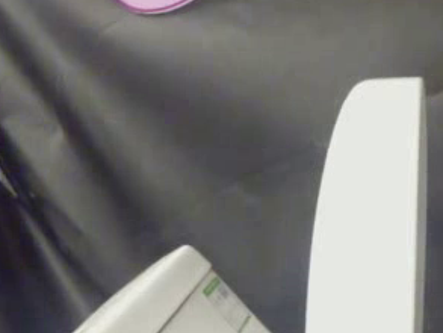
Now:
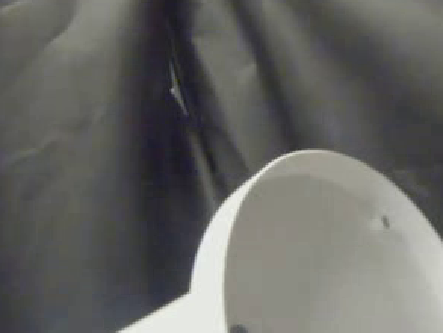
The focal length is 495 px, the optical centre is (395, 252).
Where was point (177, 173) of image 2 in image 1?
[22, 255]
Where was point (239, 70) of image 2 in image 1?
[49, 138]
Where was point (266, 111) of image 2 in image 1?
[84, 170]
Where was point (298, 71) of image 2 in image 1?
[103, 120]
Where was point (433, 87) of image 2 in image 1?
[226, 100]
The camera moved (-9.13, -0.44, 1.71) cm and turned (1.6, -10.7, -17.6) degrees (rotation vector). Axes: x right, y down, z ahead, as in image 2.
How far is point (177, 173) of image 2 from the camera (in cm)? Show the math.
Same point in image 1: (22, 255)
Lens distortion: too large to triangulate
Estimated depth ≈ 62.4 cm
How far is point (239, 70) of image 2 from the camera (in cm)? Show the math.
Same point in image 1: (49, 138)
Lens distortion: too large to triangulate
Estimated depth ≈ 67.2 cm
